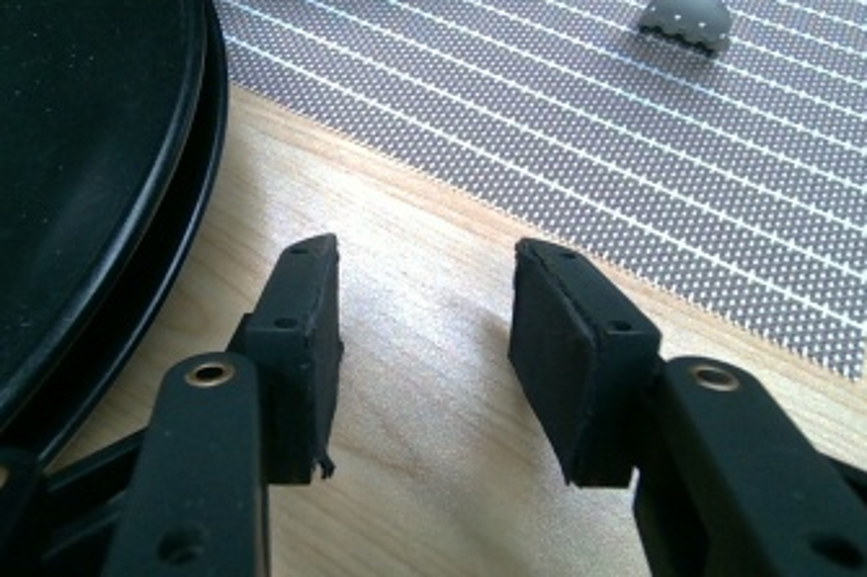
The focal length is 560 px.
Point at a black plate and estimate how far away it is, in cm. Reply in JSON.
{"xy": [21, 65], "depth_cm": 12.1}
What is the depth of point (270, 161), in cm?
13.4
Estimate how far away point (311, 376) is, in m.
0.070
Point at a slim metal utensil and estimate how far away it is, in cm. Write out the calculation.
Position in the image: (687, 14)
Endpoints: (650, 5), (723, 5)
Size in pixels = 723 - 650 = 73 px
Physical size ≈ 2.0 cm
Depth = focal length × physical size / size in pixels = 560 × 2.0 / 73 = 15.3 cm
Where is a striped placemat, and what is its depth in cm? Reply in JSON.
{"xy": [705, 169], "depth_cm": 13.3}
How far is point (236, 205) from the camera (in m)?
0.128
